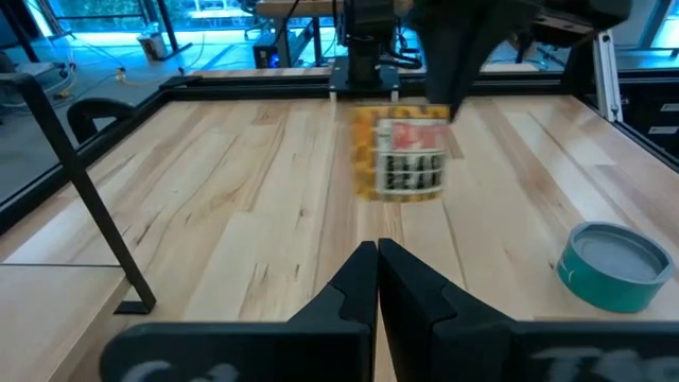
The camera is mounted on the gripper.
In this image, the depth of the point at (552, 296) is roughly 26.2 centimeters.
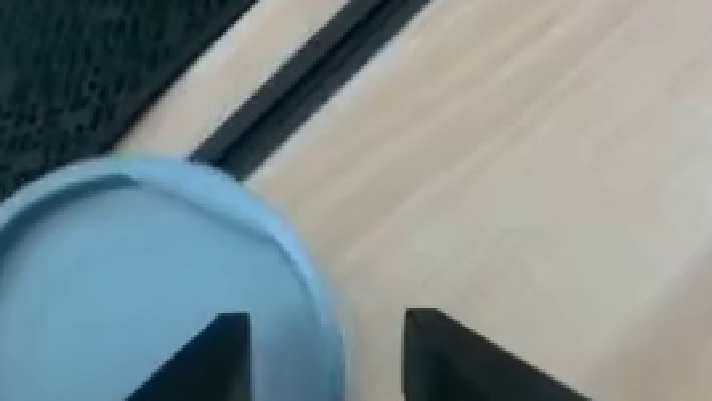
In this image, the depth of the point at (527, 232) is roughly 20.7 centimeters.
